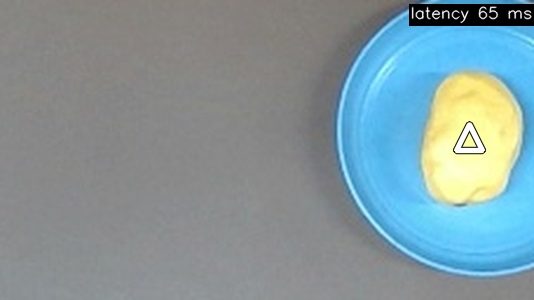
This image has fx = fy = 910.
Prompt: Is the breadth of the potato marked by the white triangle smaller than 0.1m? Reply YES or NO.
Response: YES

